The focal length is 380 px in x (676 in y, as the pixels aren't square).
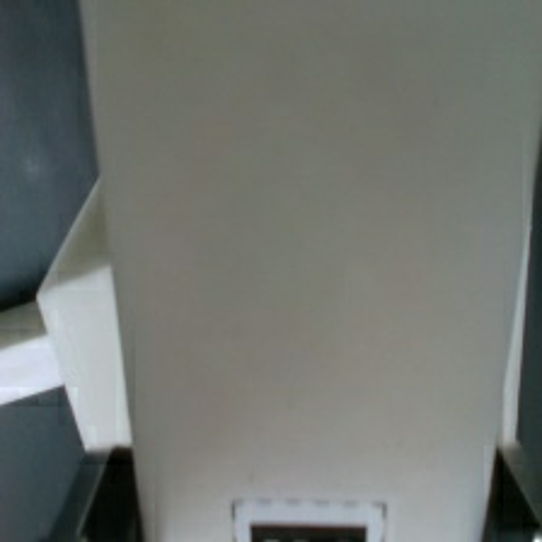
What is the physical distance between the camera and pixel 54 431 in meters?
0.266

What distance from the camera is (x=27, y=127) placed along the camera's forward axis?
0.700 feet

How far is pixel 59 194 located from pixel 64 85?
37 millimetres

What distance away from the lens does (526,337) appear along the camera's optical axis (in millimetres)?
264

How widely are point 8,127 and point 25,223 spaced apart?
0.033 m

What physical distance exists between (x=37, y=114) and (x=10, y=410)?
4.78 inches

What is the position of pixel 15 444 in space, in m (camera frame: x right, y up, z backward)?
(-0.180, -0.070, -0.266)

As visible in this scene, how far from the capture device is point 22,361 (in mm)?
234

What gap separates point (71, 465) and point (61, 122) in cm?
14.2

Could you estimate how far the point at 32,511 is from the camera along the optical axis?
11.16 inches

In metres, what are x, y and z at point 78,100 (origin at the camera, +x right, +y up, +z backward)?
(-0.108, 0.052, -0.211)

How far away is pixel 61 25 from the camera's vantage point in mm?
201

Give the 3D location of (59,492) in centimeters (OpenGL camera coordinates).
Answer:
(-15.8, -9.3, -28.0)

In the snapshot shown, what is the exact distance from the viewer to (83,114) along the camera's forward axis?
0.700 ft

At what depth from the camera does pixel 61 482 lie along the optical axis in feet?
0.913

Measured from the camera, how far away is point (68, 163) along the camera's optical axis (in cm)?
22.0
